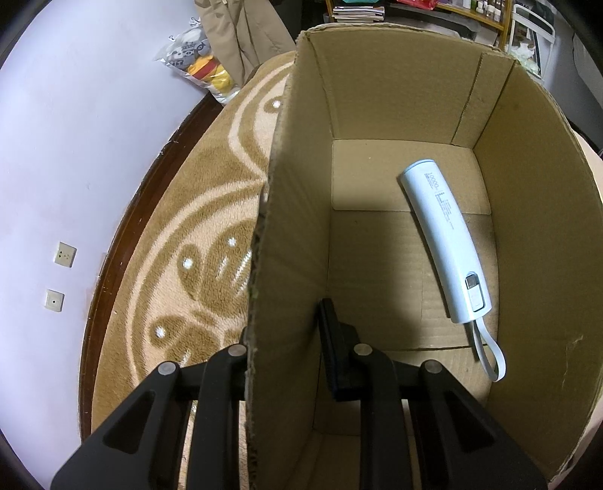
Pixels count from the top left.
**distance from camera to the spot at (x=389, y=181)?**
16.2 cm

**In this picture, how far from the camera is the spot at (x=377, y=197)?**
16.1 cm

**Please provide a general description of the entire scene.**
An open box stands beside a patterned brown and cream fabric covering, with a slender object with a strap lying inside it. Black gripper parts extend into view from the bottom edge. A pale wall with two small fixtures is visible on the left, and assorted household items appear in the background.

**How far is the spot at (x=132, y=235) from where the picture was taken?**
82.5 cm

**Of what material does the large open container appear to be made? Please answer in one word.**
Cardboard

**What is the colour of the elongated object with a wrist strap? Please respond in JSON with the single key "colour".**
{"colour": "light blue"}

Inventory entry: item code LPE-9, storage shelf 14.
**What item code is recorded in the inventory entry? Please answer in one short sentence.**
The recorded item code is LPE-9.

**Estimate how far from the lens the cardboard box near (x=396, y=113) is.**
14.2 cm

